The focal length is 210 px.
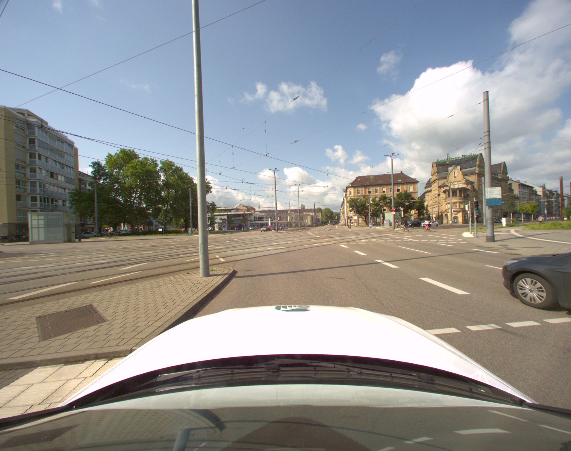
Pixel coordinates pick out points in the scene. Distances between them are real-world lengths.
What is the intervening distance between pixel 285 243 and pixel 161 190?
46.7m

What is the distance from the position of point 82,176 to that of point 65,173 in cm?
1393

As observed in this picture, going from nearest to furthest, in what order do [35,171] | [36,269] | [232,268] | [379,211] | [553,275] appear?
[553,275] < [232,268] < [36,269] < [35,171] < [379,211]

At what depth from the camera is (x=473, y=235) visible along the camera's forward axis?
21.5 metres

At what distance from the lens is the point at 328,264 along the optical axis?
837 cm

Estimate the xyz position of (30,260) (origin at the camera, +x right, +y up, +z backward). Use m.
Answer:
(-14.75, -2.04, -12.19)

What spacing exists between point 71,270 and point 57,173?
56.0 m

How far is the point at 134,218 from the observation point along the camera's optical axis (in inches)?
2014

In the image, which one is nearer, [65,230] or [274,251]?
[274,251]

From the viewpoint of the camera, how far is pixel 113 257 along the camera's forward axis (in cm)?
1212

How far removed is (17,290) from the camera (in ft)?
18.8

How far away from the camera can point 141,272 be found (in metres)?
7.50

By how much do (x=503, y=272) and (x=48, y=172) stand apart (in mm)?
68403

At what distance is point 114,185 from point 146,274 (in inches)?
2152

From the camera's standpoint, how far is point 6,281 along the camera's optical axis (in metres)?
6.76

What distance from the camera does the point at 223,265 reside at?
25.4 feet

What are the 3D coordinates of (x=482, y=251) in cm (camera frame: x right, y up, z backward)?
(1026, -144, -1132)

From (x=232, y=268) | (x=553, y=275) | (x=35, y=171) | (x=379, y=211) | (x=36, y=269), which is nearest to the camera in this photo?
(x=553, y=275)

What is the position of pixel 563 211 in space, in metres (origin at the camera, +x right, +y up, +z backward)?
(68.16, 3.22, -53.10)

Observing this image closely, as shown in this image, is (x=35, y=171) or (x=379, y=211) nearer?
(x=35, y=171)

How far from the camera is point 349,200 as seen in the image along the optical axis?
74.2 metres

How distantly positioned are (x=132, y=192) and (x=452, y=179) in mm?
101313
